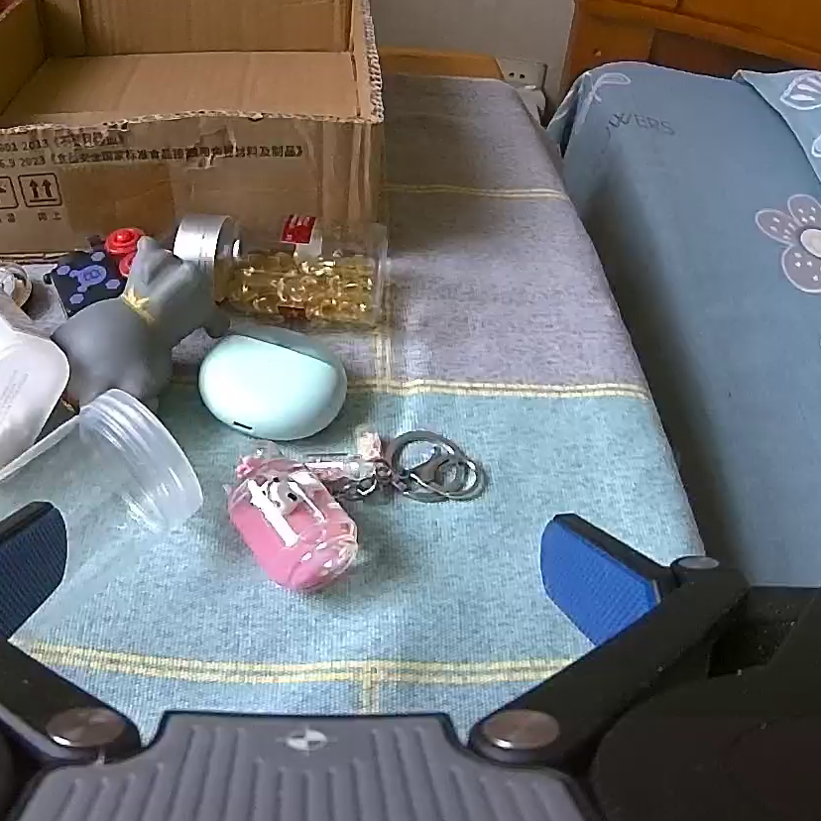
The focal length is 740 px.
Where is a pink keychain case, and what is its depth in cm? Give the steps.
Pixel: (297, 535)
Opposite edges: (242, 461), (334, 579)
Span in the image = √((334 − 242)² + (579 − 461)²) = 150 px
Actual span ≈ 5.2 cm
Depth = focal length × actual span / span in the image = 740 × 5.2 / 150 = 25.7 cm
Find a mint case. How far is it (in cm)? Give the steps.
Pixel: (273, 382)
Opposite edges: (202, 360), (342, 407)
Span in the image = √((342 − 202)² + (407 − 360)²) = 148 px
Actual span ≈ 5.9 cm
Depth = focal length × actual span / span in the image = 740 × 5.9 / 148 = 29.5 cm
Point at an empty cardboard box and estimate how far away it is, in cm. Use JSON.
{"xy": [144, 159], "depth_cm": 32.8}
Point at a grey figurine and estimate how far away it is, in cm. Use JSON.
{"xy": [134, 332], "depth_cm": 27.8}
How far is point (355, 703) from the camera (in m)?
0.212
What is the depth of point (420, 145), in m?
0.454
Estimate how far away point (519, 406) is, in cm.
30.5
